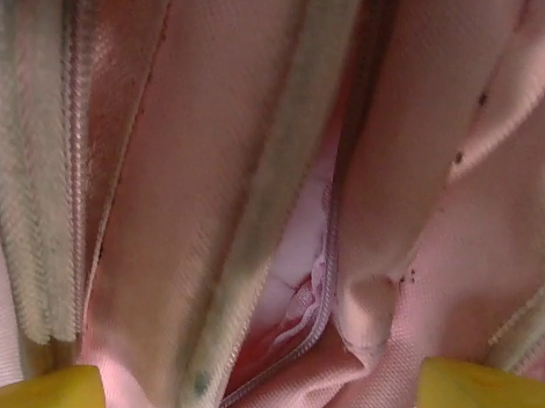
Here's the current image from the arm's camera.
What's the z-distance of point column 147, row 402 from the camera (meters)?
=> 0.101 m.
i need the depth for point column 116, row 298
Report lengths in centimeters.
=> 9.8 cm.
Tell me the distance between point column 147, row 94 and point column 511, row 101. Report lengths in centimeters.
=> 6.3 cm.
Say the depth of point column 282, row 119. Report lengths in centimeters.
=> 7.8 cm.
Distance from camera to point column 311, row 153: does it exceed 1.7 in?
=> Yes.
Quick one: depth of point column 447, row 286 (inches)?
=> 3.5 in.
